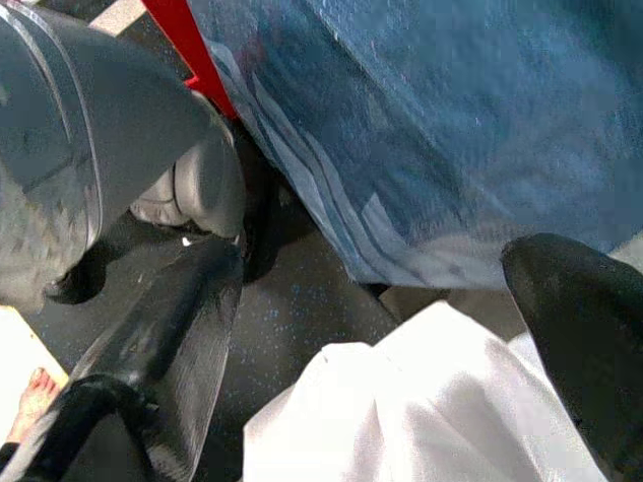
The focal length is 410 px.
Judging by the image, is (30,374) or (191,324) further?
(30,374)

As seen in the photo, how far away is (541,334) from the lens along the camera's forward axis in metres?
0.085

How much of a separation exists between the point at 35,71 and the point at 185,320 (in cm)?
13.4

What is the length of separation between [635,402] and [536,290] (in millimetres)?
29

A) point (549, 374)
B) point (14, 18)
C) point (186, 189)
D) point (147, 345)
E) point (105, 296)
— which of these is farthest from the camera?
point (105, 296)

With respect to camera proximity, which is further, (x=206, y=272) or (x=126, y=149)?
(x=126, y=149)

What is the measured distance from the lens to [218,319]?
0.074 metres

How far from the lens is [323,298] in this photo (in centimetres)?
67.3

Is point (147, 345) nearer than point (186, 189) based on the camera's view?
Yes

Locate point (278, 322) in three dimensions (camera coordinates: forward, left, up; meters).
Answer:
(0.684, 0.072, -0.135)

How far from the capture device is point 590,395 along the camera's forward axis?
0.074 m

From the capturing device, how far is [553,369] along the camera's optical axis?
8.2 centimetres

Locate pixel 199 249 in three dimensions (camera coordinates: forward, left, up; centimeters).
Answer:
(8.3, 2.5, -0.2)

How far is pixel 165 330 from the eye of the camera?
62mm

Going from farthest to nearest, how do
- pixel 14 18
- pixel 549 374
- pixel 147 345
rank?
pixel 14 18
pixel 549 374
pixel 147 345

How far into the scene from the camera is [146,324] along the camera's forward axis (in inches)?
2.41

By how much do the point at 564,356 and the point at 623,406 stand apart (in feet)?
0.046

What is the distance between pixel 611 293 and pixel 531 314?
2.1 cm

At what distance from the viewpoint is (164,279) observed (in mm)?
71

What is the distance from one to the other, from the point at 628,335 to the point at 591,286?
0.041 ft

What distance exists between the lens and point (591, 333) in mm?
75

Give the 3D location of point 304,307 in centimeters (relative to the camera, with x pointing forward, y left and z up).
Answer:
(67.9, 2.9, -11.1)

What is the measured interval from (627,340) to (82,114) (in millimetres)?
183
